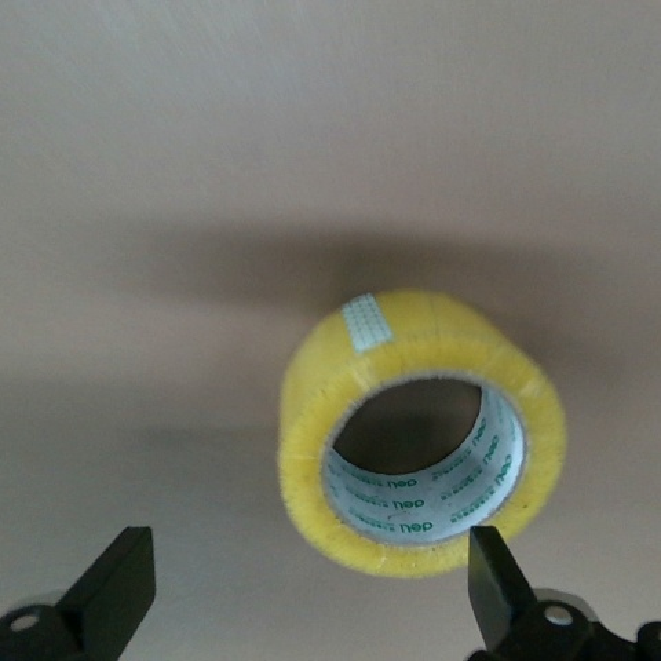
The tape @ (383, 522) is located 0.06 meters from the end effector's fingertips.
